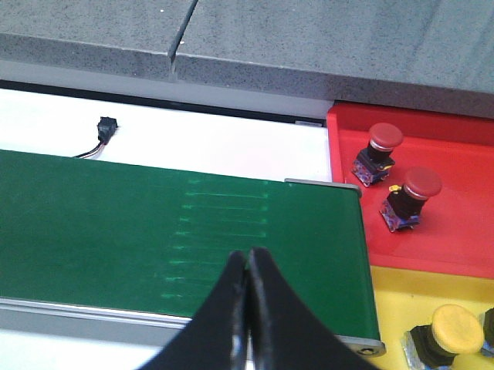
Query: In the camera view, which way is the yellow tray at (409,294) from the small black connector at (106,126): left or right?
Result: right
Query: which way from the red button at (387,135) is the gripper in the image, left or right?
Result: left
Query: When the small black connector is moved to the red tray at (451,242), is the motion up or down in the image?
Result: down
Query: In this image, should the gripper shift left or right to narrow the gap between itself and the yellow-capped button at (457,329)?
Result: right
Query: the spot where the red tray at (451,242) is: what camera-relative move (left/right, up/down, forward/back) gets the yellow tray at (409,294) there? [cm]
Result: 6.6 right, then 4.6 up, then 4.3 forward
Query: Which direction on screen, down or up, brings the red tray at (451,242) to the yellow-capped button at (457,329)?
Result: down
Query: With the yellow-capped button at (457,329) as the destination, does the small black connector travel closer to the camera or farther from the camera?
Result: closer
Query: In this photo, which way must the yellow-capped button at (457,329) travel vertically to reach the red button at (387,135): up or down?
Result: up
